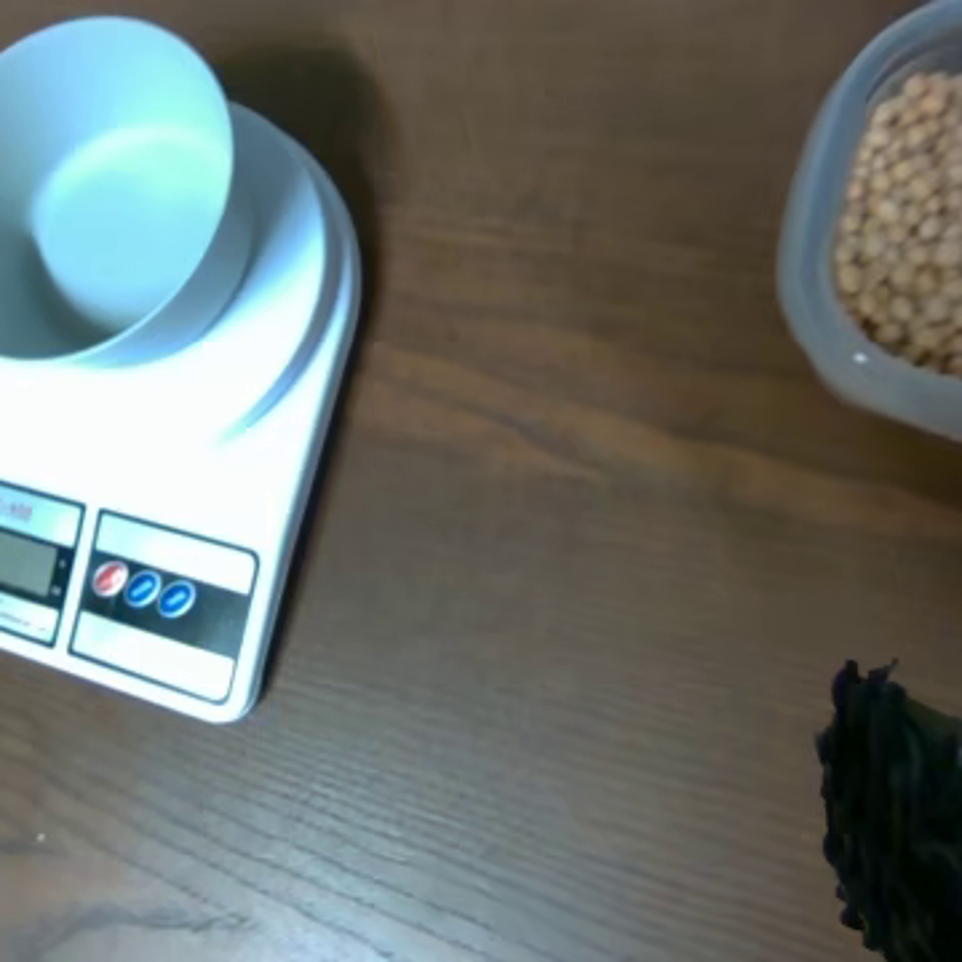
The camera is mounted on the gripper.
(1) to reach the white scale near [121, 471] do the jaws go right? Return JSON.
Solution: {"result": false}
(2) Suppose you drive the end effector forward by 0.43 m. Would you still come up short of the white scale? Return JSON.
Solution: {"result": false}
